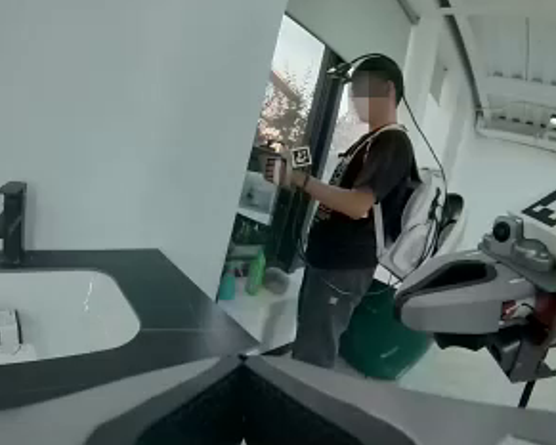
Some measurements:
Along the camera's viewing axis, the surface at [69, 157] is 57.8cm out.
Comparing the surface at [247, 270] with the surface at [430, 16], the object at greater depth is the surface at [430, 16].
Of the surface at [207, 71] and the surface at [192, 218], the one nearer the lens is the surface at [207, 71].
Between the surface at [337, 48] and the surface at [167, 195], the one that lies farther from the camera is the surface at [337, 48].
